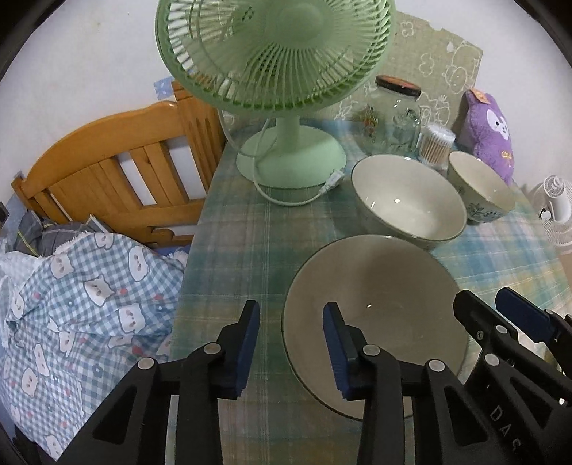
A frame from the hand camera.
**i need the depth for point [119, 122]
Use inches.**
About 13.5 in.

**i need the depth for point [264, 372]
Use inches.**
About 6.3 in.

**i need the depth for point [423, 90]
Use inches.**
About 13.1 in.

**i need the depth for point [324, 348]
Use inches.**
About 4.8 in.

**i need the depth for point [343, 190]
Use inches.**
About 11.6 in.

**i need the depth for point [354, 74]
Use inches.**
About 6.7 in.

